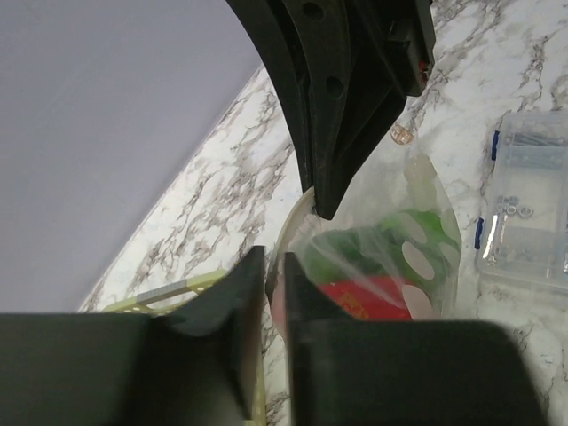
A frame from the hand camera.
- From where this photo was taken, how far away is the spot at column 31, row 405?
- Approximately 2.9 centimeters
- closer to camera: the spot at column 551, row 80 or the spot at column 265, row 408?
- The spot at column 265, row 408
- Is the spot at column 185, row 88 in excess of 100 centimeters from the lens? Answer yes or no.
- No
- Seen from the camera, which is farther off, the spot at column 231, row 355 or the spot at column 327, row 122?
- The spot at column 327, row 122
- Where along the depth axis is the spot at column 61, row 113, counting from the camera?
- Approximately 50.9 centimeters
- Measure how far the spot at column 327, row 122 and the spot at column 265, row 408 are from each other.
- Approximately 35.0 centimeters
